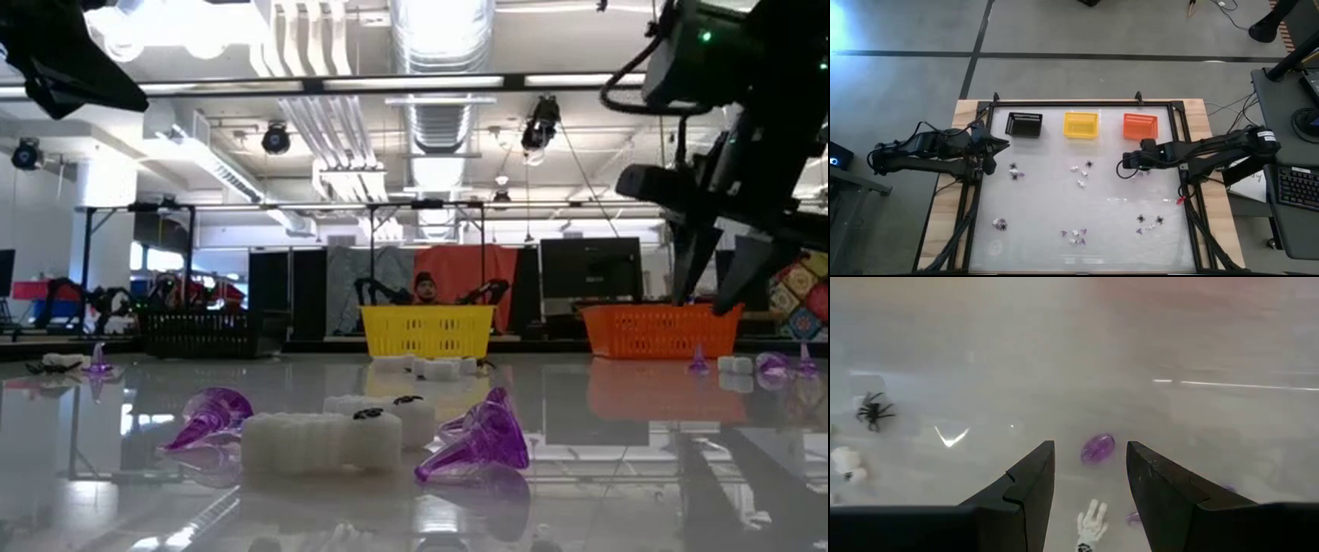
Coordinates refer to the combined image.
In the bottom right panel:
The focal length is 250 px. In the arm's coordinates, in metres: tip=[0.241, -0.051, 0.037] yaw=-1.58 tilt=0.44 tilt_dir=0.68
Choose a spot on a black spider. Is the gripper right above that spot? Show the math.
Black spider: pixel (873, 412)
Spot straight below the gripper: (1111, 442)
Gap right in the picture ≈ -0.194 m
Gap up in the picture ≈ 0.017 m
Picture right, in the arm's axes = (cos(yaw), sin(yaw)) = (cos(-1.58), sin(-1.58)) = (-0.009, -1.000)
Picture up, in the arm's axes = (-sin(yaw), cos(yaw)) = (1.000, -0.009)
Move = gap right * picture right + gap up * picture up = -0.194 * (-0.009, -1.000) + 0.017 * (1.000, -0.009) = (0.019, 0.194) m
Target = tip + move = (0.241, -0.051) + (0.019, 0.194) = (0.260, 0.143) m
Length of the move = sqrt(0.019^2 + 0.194^2) = 0.195 m
Lined up (within 0.02 m)? 0.195 >= 0.02, so no
